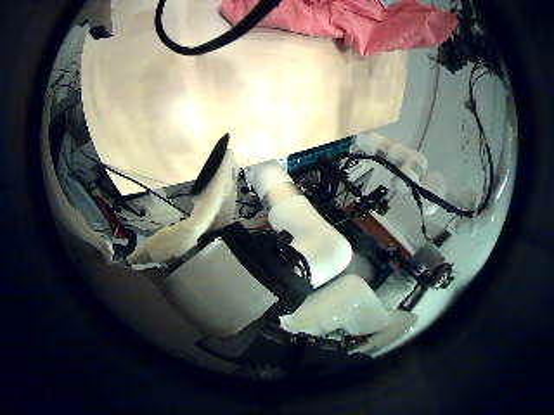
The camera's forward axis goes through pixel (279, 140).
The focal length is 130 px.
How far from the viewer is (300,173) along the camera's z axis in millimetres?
483

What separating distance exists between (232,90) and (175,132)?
0.137m

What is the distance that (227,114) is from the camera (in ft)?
0.796

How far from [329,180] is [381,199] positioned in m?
0.400

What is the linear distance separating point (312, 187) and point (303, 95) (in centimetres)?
56.8

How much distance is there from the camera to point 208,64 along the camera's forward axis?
189mm

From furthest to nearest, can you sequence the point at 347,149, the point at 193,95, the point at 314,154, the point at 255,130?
the point at 347,149 → the point at 314,154 → the point at 255,130 → the point at 193,95

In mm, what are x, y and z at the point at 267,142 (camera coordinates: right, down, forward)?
(-27, 6, 308)

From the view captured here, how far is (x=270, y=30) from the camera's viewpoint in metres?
0.201

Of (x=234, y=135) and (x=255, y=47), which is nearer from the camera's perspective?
(x=255, y=47)

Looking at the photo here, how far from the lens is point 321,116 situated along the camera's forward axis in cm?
34.3

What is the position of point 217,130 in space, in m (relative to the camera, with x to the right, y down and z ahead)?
(-0.123, -0.019, 0.246)

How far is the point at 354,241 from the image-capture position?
506mm

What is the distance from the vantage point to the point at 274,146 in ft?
1.050

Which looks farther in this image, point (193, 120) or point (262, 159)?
point (262, 159)

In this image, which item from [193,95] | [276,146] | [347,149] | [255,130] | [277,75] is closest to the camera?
[193,95]

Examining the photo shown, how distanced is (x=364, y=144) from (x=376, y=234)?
4.800ft

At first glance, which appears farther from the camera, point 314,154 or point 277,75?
point 314,154

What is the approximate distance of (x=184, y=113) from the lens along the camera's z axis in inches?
8.05

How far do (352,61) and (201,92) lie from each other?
0.387 meters

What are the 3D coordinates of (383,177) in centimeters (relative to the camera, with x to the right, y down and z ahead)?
(113.2, 40.2, 115.1)

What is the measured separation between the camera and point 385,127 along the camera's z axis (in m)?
1.048

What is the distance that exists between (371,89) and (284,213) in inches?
18.89
